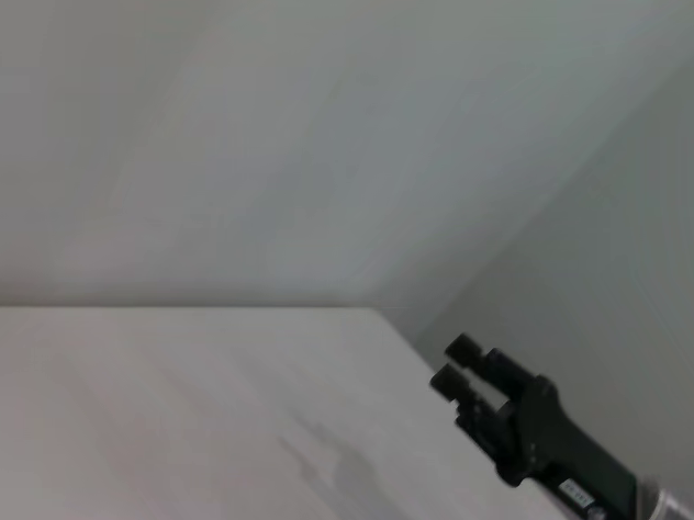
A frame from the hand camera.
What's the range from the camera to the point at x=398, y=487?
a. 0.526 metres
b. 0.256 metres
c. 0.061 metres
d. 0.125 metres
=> a
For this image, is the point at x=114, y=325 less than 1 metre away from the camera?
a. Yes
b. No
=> a
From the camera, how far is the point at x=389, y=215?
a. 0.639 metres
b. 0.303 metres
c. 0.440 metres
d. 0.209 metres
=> a
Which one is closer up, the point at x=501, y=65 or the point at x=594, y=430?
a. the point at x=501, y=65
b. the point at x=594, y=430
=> a
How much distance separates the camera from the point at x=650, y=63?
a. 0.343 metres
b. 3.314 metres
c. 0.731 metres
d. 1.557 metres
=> c
